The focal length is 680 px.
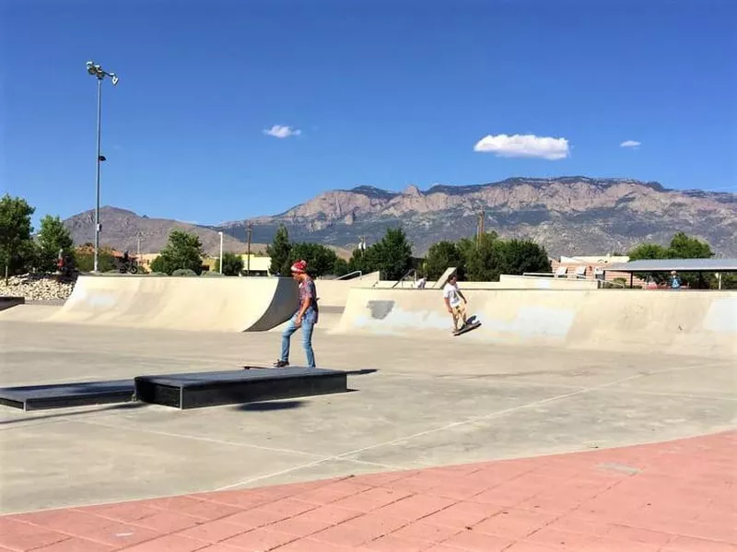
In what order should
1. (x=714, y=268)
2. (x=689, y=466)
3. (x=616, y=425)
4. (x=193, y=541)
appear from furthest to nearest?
(x=714, y=268), (x=616, y=425), (x=689, y=466), (x=193, y=541)

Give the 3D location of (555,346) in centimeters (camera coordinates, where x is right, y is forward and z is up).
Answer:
(395, 1436, -149)

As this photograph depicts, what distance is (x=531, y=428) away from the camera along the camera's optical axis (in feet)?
21.2

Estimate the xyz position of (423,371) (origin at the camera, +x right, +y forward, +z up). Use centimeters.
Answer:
(85, 1059, -149)

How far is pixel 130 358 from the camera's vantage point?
1195 centimetres

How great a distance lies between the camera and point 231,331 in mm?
18797

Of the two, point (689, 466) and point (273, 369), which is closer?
point (689, 466)

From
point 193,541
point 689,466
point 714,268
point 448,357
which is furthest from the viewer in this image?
point 714,268

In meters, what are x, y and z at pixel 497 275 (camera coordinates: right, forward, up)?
(12.57, 66.19, 0.09)

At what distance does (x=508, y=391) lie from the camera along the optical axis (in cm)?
869

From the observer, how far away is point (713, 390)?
8.95 metres

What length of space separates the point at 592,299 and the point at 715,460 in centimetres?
1008

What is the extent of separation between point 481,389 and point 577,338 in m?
6.31

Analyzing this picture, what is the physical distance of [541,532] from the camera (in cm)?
368

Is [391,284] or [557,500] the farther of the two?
[391,284]

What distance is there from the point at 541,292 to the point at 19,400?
1182 centimetres

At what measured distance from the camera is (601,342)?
551 inches

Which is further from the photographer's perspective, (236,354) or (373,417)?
(236,354)

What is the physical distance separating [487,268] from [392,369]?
188 feet

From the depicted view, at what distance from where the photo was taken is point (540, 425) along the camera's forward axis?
6.61 m

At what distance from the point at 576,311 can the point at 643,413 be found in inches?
313

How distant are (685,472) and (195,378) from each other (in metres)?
4.91

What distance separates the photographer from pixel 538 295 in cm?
1585
